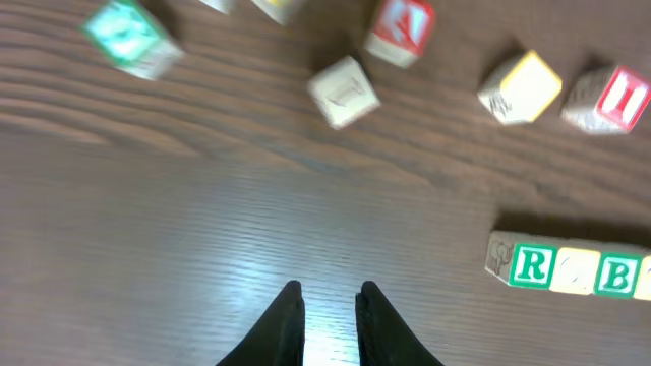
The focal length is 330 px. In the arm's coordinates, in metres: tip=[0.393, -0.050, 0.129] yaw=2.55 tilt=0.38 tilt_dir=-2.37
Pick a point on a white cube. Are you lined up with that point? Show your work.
White cube: at (608, 98)
Where the gripper would land: (310, 215)
Offset right in the picture ≈ 0.186 m
Offset up in the picture ≈ 0.080 m
Picture right, in the arm's axes = (cos(yaw), sin(yaw)) = (cos(2.55), sin(2.55)) = (-0.830, 0.558)
Picture up, in the arm's axes = (-sin(yaw), cos(yaw)) = (-0.558, -0.830)
Move = offset right × picture right + offset up × picture up = 0.186 × (-0.830, 0.558) + 0.080 × (-0.558, -0.830) = (-0.199, 0.037) m
Goal = tip + move = (0.393, -0.050) + (-0.199, 0.037) = (0.194, -0.013) m
Distance to move = √((-0.199)² + 0.037²) = 0.202 m
Lined up (within 0.02 m)? 0.202 ≥ 0.02, so no
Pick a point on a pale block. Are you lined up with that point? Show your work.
Pale block: at (340, 87)
Where the gripper would land: (310, 215)
Offset right in the picture ≈ 0.016 m
Offset up in the picture ≈ 0.082 m
Picture right, in the arm's axes = (cos(yaw), sin(yaw)) = (cos(2.55), sin(2.55)) = (-0.830, 0.558)
Picture up, in the arm's axes = (-sin(yaw), cos(yaw)) = (-0.558, -0.830)
Move = offset right × picture right + offset up × picture up = 0.016 × (-0.830, 0.558) + 0.082 × (-0.558, -0.830) = (-0.059, -0.059) m
Goal = tip + move = (0.393, -0.050) + (-0.059, -0.059) = (0.334, -0.109) m
Distance to move = √((-0.059)² + (-0.059)²) = 0.083 m
Lined up (within 0.02 m)? 0.083 ≥ 0.02, so no
